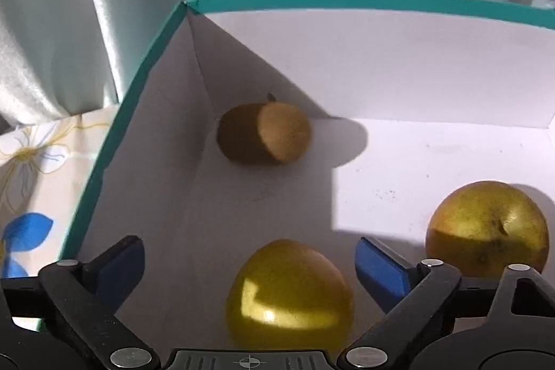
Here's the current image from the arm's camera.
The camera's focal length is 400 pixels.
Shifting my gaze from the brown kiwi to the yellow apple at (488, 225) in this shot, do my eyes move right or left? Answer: Right.
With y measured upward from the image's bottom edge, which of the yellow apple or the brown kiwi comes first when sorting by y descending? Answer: The brown kiwi.
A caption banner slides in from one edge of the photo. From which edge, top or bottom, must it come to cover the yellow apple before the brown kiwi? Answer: Bottom.
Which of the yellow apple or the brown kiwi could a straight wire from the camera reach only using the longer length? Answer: The brown kiwi.
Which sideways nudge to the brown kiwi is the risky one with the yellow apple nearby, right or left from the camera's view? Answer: Right.
